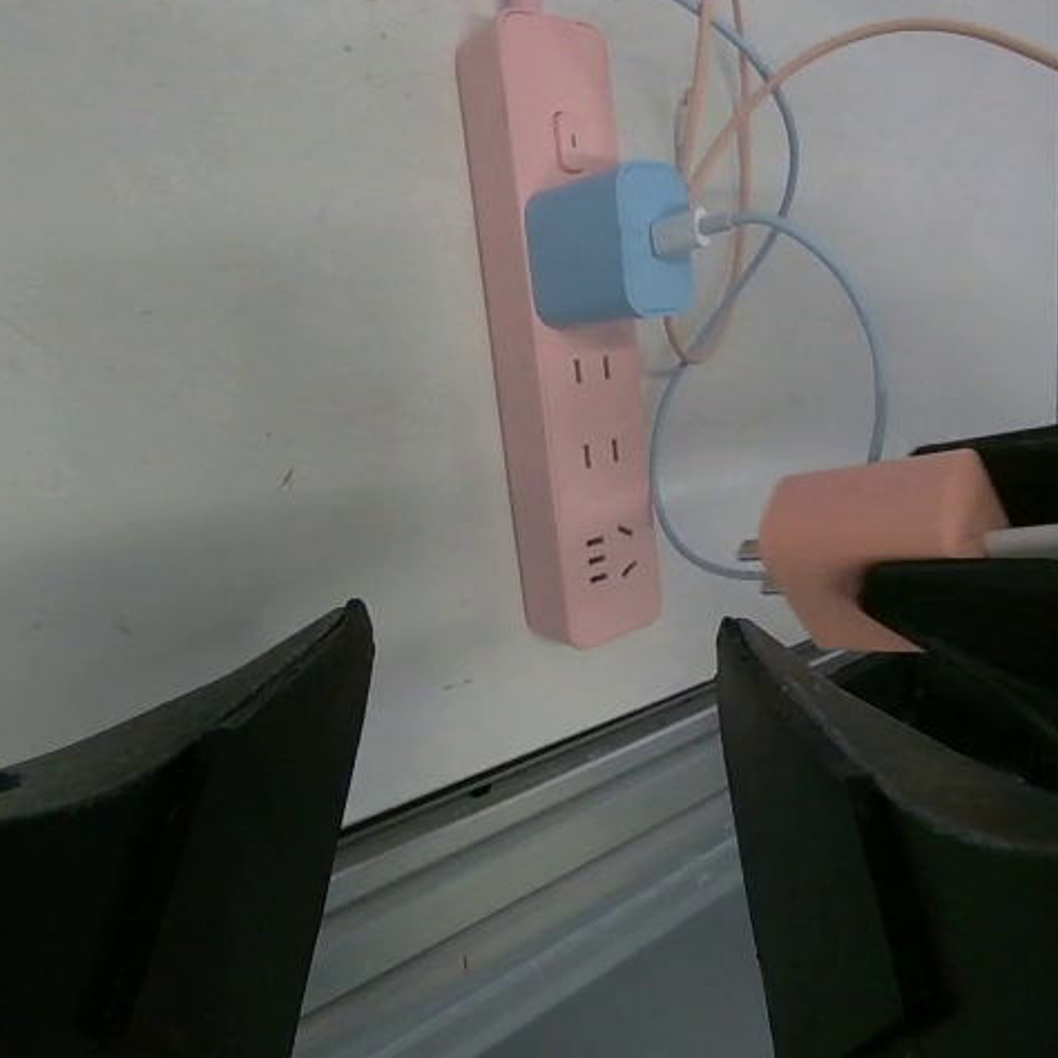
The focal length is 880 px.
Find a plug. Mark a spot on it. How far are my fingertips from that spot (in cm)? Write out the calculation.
Where the fingertips would meet: pixel (542, 632), depth ≈ 14.9 cm
Plug: pixel (597, 271), depth ≈ 24.7 cm
Ahead = object depth − fingertip depth = 24.7 − 14.9 = 9.8 cm
Right of the fingertips ≈ 1.2 cm
Down from the fingertips ≈ -9.0 cm
Distance = √(ahead² + right² + down²) = √(9.8² + 1.2² + (-9.0)²) = 13.4 cm
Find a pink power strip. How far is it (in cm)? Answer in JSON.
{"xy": [532, 74], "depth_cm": 26.3}
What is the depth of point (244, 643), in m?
0.25
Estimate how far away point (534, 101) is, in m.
0.26
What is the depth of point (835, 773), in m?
0.08
